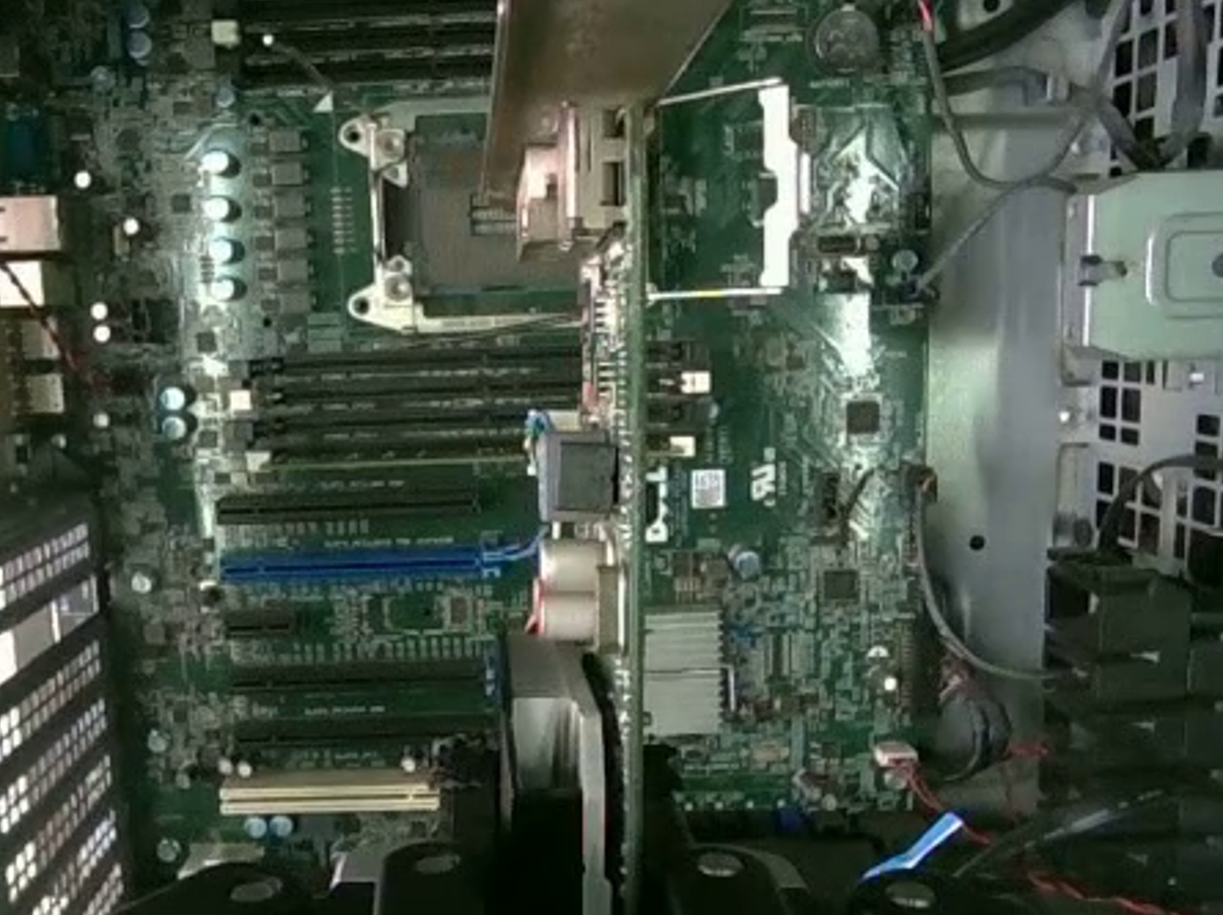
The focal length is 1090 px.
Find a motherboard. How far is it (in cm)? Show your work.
Pixel: (333, 364)
Edge pixels: (35, 420), (920, 362)
Size in pixels = √((920 - 35)² + (420 - 362)²) = 887 px
Physical size ≈ 29.8 cm
Distance from the camera = focal length · physical size / size in pixels = 1090 · 29.8 / 887 = 36.6 cm
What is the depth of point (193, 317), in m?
0.365
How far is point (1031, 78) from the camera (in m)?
0.364
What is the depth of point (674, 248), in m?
0.359
